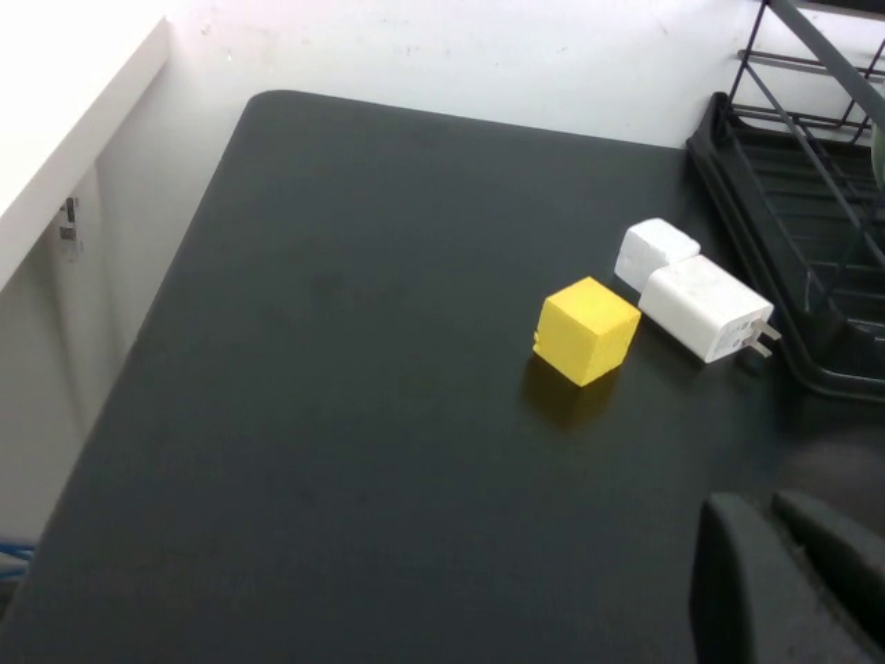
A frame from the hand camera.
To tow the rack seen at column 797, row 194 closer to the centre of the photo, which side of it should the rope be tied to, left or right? left
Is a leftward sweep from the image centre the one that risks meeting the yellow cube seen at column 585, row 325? no
